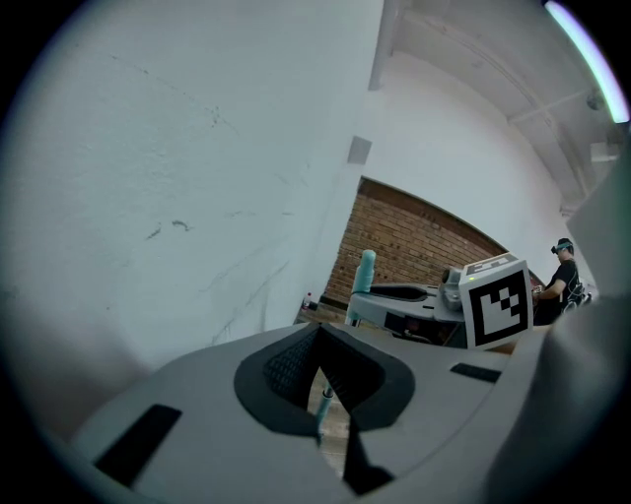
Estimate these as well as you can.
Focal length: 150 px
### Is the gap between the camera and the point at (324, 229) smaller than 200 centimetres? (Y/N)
Y

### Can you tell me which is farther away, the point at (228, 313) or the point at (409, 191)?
point at (409, 191)

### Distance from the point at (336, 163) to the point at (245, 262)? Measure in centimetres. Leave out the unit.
62.5

